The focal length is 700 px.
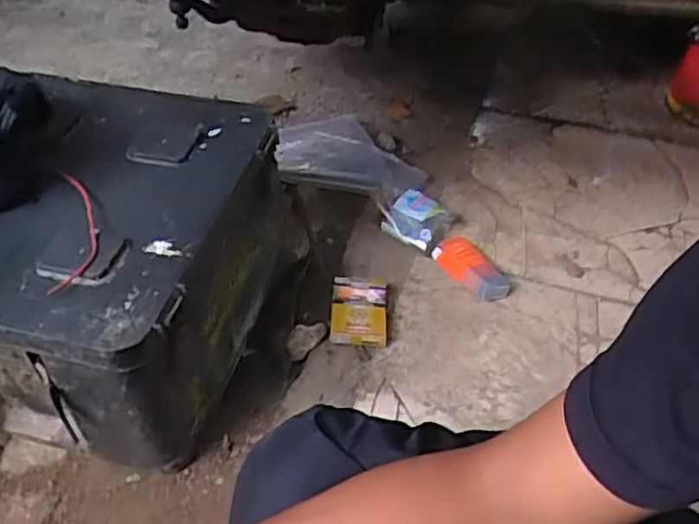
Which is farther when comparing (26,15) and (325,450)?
(26,15)

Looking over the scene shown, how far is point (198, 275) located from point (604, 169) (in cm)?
72.8

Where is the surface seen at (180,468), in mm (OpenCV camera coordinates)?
(-182, 222, 750)

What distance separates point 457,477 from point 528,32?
980mm

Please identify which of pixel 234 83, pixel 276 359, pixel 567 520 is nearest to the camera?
pixel 567 520

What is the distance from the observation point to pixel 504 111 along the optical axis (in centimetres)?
119.8

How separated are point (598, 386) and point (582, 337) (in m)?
0.509

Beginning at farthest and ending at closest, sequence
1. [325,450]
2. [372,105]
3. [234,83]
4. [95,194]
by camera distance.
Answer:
[234,83]
[372,105]
[95,194]
[325,450]

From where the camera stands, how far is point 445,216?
38.43 inches

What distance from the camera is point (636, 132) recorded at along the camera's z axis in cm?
117.8

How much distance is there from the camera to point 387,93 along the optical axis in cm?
123.0

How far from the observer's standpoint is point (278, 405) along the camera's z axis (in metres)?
0.801

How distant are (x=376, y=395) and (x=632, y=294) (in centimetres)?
37.2

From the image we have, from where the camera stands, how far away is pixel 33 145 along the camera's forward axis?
696 millimetres

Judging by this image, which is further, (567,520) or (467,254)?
(467,254)

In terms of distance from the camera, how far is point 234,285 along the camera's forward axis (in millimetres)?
796

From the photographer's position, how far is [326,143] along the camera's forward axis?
112.0 centimetres

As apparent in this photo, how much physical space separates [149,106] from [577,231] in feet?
1.992

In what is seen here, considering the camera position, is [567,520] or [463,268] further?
[463,268]

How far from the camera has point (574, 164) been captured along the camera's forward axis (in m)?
1.111

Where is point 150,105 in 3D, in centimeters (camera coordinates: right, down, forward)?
(-23.1, -18.2, 80.7)

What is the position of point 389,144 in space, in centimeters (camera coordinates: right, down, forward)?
(6.8, -19.7, 117.2)

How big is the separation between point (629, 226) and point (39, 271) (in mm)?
783
